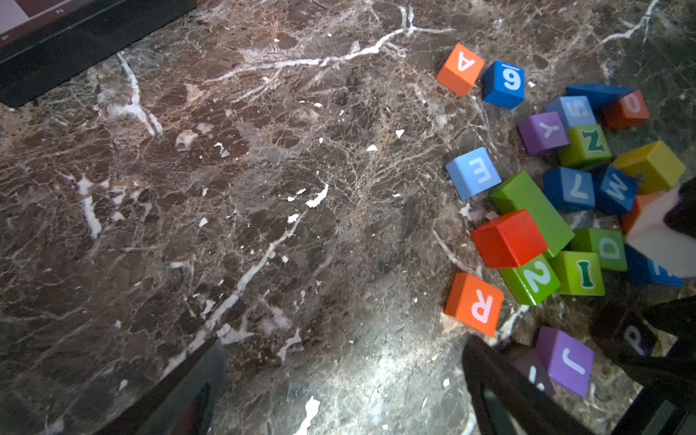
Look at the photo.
**Question:** In this image, is the block @ [475, 302] less than 7 inches from the tips of the fingers?
A: Yes
B: No
**Answer:** A: Yes

**Question:** In this image, is the blue cube @ [472, 171] less than 4 inches from the tips of the fingers?
A: Yes
B: No
**Answer:** B: No

